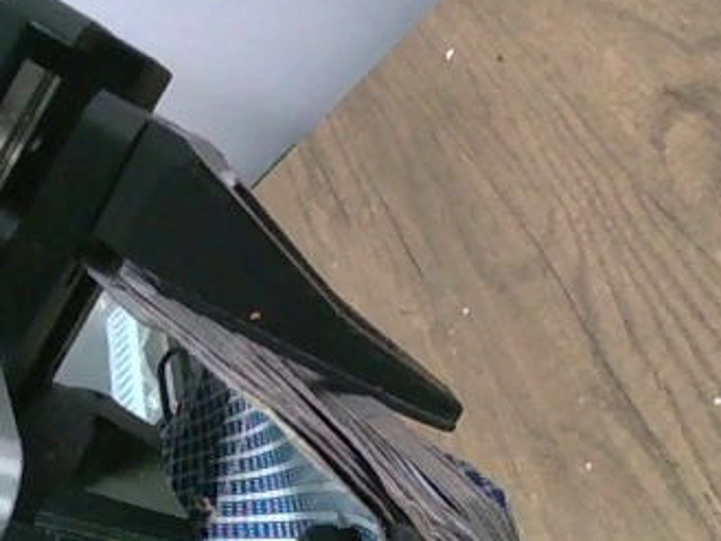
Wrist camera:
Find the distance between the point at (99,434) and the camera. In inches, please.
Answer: Roughly 6.9 in.
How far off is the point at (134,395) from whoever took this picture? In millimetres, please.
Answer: Approximately 648 mm.
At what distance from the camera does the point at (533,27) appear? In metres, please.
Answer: Around 0.512 m.
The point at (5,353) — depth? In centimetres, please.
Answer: Close to 12.8 cm.
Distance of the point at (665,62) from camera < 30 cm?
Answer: No
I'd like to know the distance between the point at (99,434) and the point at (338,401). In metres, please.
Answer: The distance is about 0.066 m.
